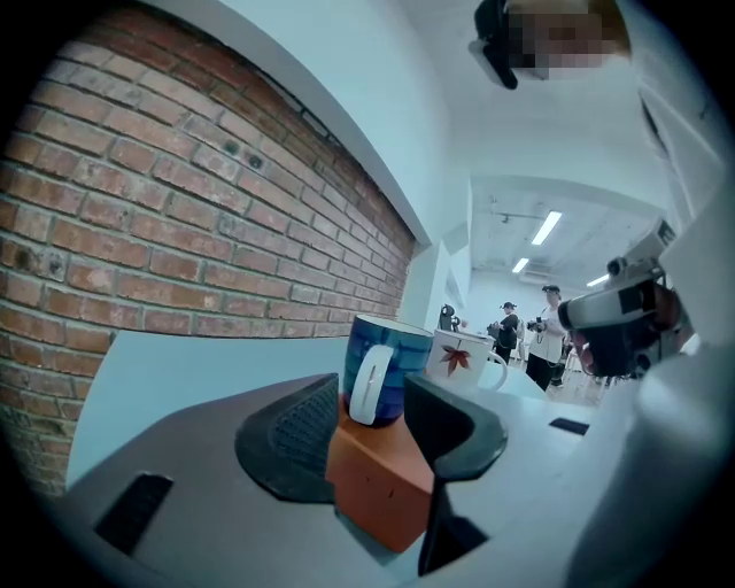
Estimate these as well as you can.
[request] Which one is less deep in the scene, pixel x=341, y=232 or pixel x=510, y=209? Tell me briefly.
[reply] Of pixel x=341, y=232 and pixel x=510, y=209, nearest the camera position is pixel x=341, y=232.
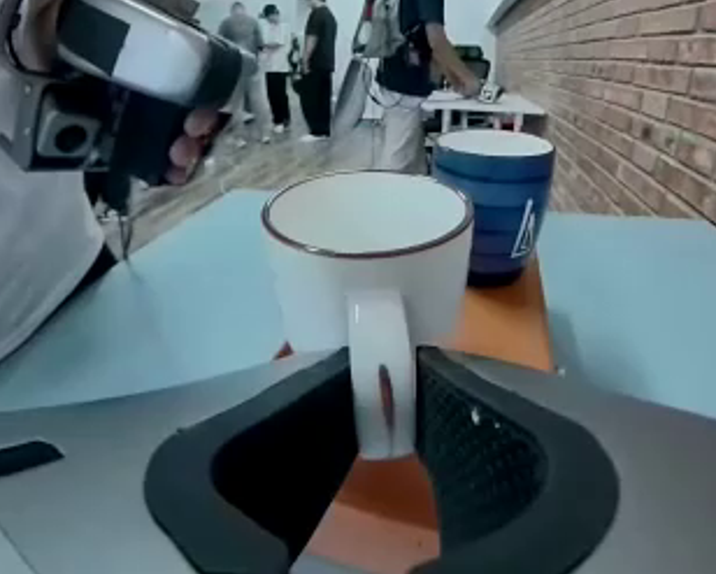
[request] Which one is less deep in the scene, pixel x=589, y=63 or pixel x=582, y=277? Tell me briefly.
[reply] Of pixel x=589, y=63 and pixel x=582, y=277, nearest the camera position is pixel x=582, y=277.
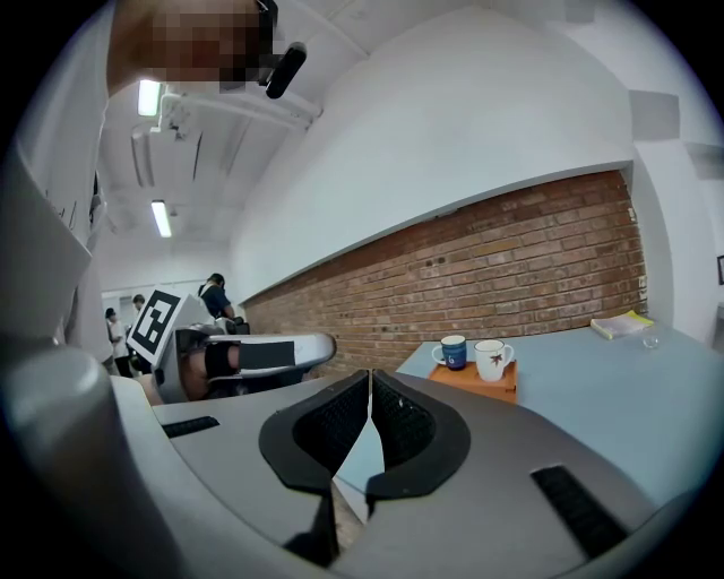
[request] Which one is less deep in the scene, pixel x=295, y=219 or pixel x=372, y=305? Tell me briefly.
[reply] Of pixel x=295, y=219 and pixel x=372, y=305, nearest the camera position is pixel x=372, y=305.
